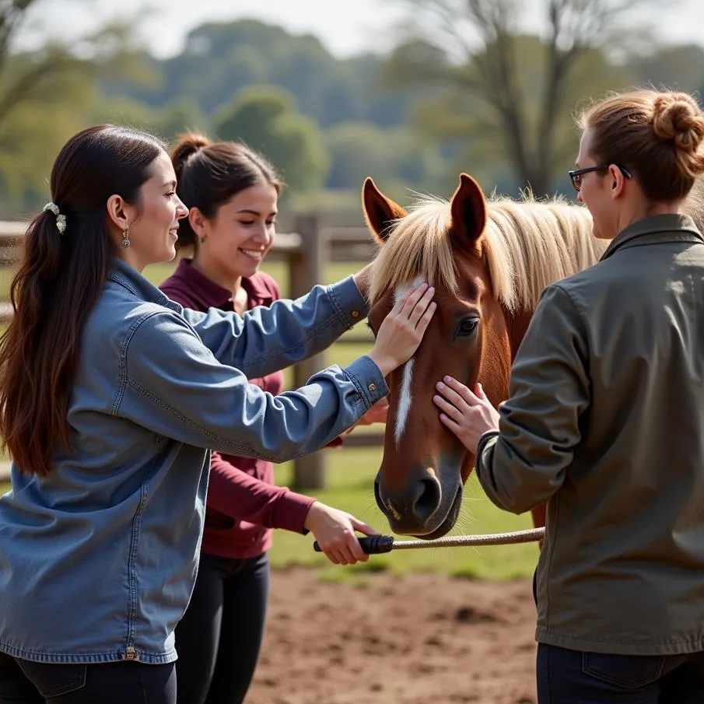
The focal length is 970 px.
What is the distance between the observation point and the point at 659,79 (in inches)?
1361

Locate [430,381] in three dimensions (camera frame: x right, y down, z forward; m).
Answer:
(0.18, 0.07, 2.20)

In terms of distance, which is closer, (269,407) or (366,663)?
(269,407)

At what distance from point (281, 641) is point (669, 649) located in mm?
3534

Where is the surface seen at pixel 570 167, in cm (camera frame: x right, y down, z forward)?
(760, -641, 3366)

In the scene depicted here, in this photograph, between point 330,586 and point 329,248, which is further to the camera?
point 329,248

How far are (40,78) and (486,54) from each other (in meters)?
16.1

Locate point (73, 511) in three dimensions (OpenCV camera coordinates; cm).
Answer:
(-54, 31, 188)

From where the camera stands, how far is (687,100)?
5.92ft

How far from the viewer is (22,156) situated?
1139 inches

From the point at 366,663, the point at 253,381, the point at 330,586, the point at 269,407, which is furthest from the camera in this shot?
the point at 330,586

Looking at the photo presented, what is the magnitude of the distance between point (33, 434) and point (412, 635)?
11.7ft

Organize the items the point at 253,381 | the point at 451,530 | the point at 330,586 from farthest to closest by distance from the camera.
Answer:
the point at 330,586
the point at 253,381
the point at 451,530

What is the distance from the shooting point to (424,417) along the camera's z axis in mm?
2159

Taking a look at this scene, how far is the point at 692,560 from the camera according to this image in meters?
1.70

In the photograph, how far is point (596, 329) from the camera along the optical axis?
1678 millimetres

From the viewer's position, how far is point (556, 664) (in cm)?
175

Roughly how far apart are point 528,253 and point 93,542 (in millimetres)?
1345

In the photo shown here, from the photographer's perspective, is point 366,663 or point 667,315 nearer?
point 667,315

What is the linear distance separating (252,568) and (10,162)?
28.3 metres

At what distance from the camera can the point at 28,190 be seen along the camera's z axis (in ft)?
160

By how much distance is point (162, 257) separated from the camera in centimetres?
209

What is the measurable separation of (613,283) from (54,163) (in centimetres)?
116
